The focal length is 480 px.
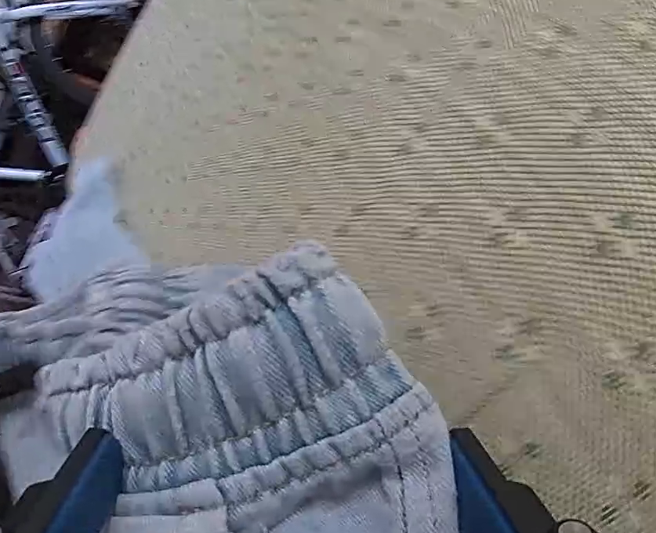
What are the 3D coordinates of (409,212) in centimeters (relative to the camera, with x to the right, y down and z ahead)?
(3.2, -2.1, 18.8)

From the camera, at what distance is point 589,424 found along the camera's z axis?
118 mm

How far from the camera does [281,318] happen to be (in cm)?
13.2

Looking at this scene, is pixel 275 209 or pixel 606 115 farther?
pixel 275 209

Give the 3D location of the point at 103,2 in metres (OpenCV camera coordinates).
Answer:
(-0.653, -0.813, 1.181)

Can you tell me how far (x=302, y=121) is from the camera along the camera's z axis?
261 millimetres

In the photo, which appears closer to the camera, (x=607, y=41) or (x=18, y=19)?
(x=607, y=41)

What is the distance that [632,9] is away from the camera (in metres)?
0.132

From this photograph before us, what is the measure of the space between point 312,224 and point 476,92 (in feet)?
0.322

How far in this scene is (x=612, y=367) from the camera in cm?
11.9

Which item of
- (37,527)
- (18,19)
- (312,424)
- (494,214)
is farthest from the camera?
(18,19)

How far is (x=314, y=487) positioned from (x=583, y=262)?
102 millimetres

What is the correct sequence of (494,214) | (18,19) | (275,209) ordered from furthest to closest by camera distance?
(18,19) > (275,209) > (494,214)

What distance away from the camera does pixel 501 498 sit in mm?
89

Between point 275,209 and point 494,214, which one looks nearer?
point 494,214

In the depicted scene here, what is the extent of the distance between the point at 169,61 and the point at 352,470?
1.653ft

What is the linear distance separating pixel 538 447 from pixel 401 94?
15.7 cm

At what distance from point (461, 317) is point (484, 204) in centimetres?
4.1

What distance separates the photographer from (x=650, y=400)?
0.352ft

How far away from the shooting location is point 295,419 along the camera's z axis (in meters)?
0.126

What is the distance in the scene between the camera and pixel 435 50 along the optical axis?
0.657 ft

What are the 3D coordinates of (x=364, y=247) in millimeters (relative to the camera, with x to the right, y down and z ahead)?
(15, -8, 201)
